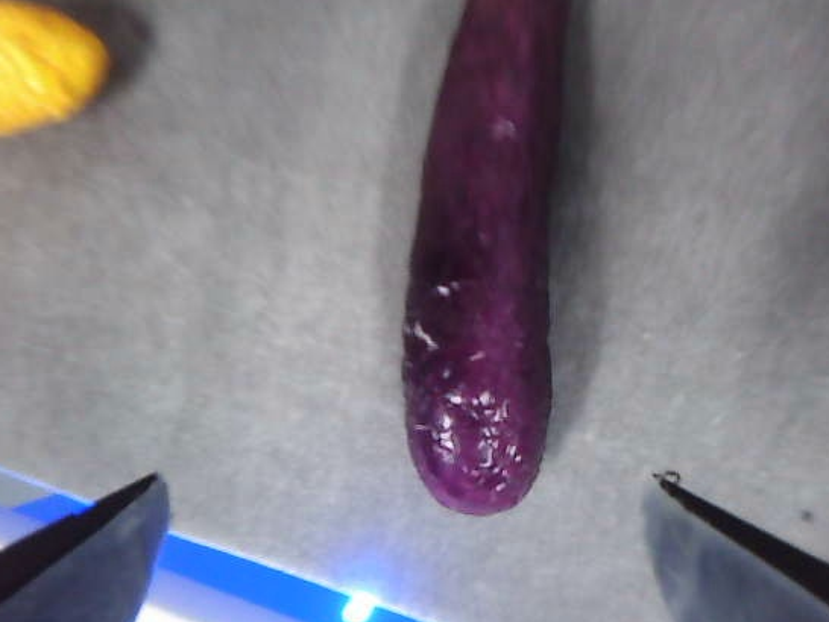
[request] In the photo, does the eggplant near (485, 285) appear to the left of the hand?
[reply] No
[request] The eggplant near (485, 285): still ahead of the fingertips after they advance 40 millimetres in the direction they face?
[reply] Yes
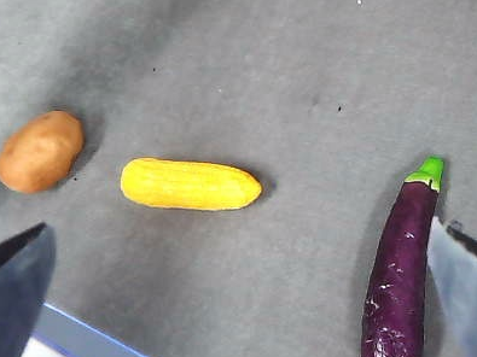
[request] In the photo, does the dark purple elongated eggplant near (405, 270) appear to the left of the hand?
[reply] No
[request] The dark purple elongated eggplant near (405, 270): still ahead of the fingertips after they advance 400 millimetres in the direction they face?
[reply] No
